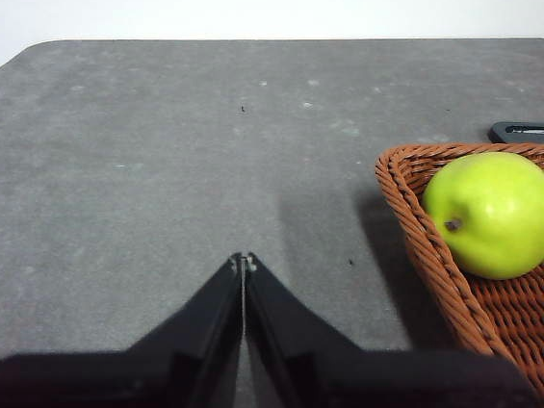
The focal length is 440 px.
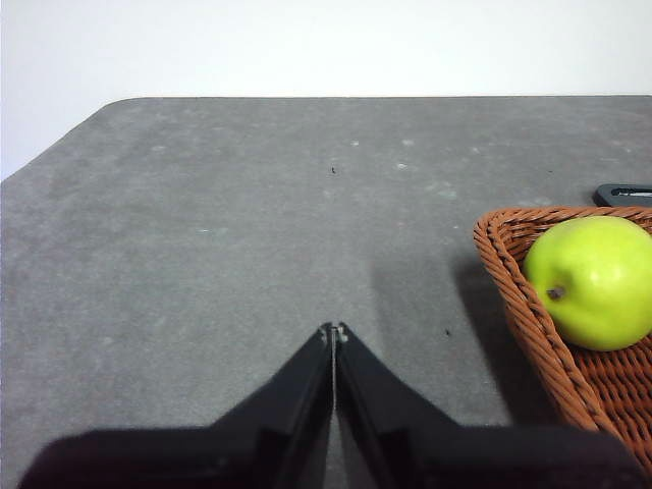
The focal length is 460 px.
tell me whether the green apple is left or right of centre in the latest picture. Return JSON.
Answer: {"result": "right"}
